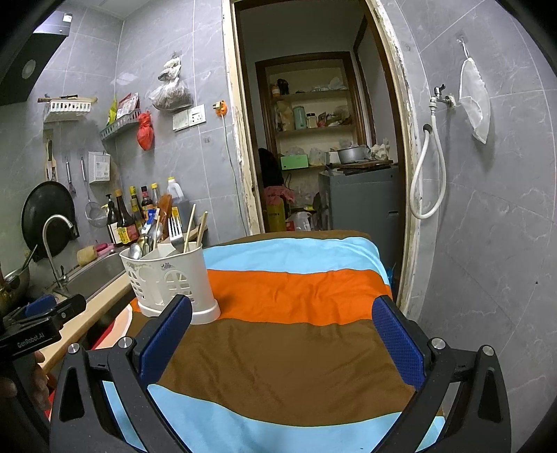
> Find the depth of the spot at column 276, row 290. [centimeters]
Approximately 39.4 cm.
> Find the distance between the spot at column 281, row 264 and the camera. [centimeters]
Approximately 48.2 cm.
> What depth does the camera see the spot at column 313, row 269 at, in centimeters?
Approximately 45.1 cm.
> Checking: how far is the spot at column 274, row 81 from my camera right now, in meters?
Approximately 1.810 m.
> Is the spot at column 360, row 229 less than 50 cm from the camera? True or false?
False.
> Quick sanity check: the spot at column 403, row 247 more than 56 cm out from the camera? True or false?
True.
